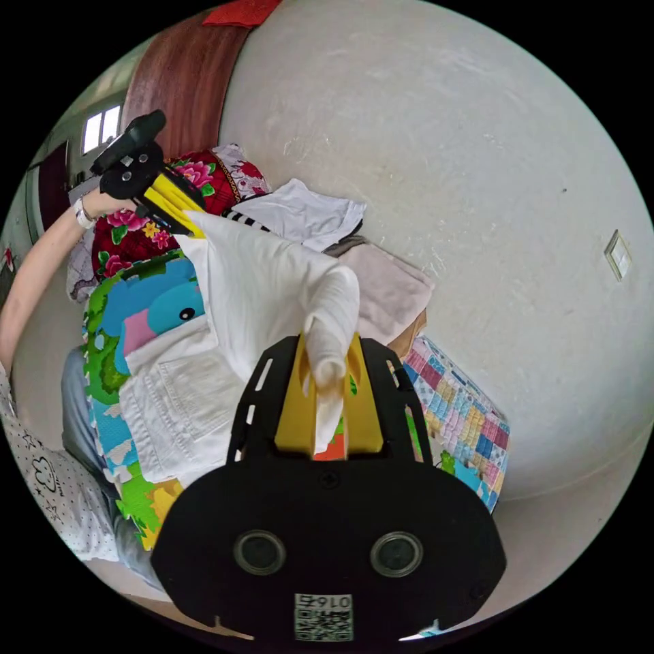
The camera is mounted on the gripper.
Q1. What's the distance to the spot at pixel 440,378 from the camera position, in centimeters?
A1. About 78.5 centimeters.

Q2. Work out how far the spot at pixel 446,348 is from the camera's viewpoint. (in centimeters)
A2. Looks like 87.2 centimeters.

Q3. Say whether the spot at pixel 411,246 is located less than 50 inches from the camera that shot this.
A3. Yes

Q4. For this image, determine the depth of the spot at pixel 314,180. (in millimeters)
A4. It's 848 millimeters away.

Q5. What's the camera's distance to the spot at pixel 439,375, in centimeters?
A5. Around 79.1 centimeters.

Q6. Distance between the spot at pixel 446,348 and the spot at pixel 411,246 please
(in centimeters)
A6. approx 52.9 centimeters

